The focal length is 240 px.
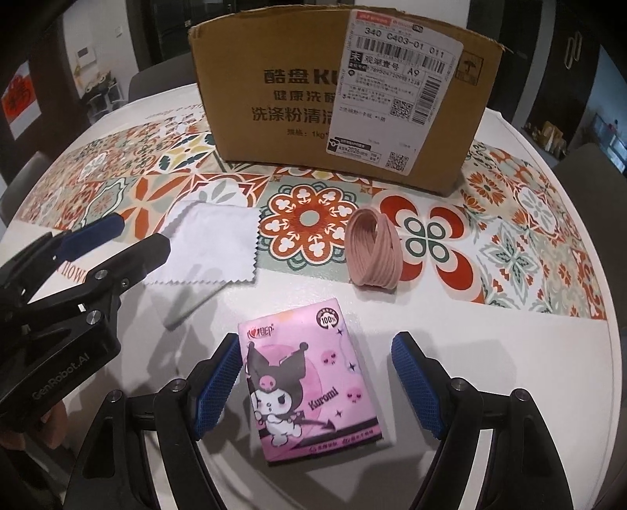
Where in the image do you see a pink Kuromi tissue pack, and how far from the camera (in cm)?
(305, 388), 9.3 cm

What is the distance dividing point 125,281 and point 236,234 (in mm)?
89

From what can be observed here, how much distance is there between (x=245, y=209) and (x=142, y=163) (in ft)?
0.727

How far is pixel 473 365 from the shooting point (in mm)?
120

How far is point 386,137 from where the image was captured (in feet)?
0.527

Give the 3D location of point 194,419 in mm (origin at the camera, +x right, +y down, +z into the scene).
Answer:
(-40, 49, 61)

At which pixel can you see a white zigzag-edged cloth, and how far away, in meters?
(208, 243), 0.162 meters

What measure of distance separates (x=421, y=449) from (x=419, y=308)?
0.087 metres

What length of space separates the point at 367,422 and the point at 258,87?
0.222 m

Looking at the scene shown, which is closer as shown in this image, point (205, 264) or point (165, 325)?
point (165, 325)

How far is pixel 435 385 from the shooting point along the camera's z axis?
0.241 ft

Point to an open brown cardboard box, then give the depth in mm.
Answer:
(313,97), 145 mm

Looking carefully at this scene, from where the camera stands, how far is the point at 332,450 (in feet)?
0.263

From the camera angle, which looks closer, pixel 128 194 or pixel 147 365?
pixel 147 365

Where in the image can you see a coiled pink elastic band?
(374, 251)

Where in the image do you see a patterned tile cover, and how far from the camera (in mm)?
(510, 235), 175 mm

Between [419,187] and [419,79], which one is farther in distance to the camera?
[419,187]

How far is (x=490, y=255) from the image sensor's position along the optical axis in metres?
0.163

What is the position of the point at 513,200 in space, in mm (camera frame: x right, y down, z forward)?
(228, -81, 203)

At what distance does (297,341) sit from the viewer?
0.105 meters

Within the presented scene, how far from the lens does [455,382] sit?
72 millimetres

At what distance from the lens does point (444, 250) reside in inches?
6.47
